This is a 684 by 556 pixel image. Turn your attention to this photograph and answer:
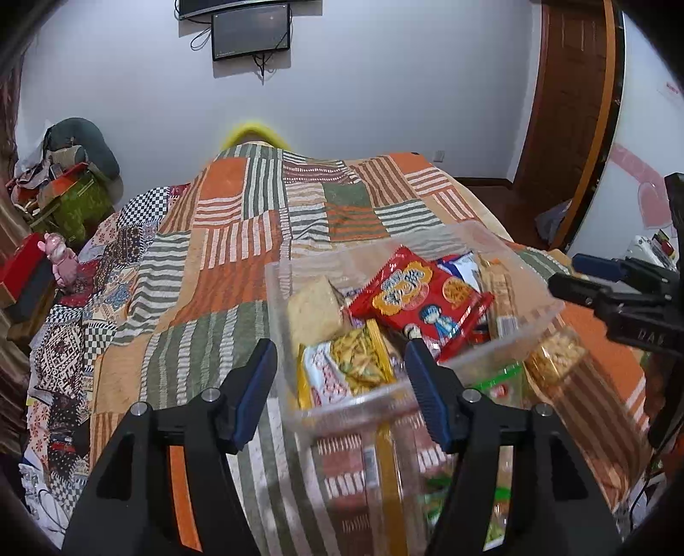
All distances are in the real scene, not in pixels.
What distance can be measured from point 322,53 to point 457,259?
56.19 inches

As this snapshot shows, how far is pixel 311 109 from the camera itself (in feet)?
4.150

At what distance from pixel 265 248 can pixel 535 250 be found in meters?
0.482

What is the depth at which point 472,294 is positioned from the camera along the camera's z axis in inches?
7.94

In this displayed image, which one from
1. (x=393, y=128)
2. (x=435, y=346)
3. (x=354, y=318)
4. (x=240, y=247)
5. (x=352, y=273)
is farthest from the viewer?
(x=393, y=128)

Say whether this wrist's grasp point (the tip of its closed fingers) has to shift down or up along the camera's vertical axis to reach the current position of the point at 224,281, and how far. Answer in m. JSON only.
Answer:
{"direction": "up", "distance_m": 0.027}

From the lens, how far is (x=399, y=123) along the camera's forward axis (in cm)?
145.9

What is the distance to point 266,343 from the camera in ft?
0.348

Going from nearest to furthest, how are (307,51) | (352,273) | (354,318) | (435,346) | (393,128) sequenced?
(435,346), (354,318), (352,273), (307,51), (393,128)

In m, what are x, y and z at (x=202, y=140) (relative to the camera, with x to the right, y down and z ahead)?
(-0.789, -0.766, 1.181)

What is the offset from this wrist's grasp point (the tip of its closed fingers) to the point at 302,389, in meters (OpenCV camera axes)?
(-0.031, 0.050, 0.052)

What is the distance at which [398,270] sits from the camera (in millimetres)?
257

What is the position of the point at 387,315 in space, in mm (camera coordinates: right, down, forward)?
(39, 34, 222)

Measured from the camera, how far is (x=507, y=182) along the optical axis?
198.3 cm

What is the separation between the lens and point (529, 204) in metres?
1.764

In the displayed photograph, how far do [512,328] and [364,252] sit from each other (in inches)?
6.76

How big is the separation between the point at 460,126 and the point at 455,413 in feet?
6.690

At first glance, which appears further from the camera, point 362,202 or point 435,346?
point 362,202

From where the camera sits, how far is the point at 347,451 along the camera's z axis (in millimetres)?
181

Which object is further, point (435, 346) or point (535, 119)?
point (535, 119)

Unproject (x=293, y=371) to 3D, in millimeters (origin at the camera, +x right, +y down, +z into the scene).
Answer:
(-37, 72, 189)

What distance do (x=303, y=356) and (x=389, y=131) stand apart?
166.0 cm

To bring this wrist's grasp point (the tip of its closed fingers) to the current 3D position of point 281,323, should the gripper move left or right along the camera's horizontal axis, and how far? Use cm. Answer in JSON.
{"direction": "left", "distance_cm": 5.1}

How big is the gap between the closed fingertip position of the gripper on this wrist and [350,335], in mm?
79

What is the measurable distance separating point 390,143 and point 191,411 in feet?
5.839

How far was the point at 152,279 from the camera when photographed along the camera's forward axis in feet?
1.324

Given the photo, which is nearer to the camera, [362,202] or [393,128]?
[362,202]
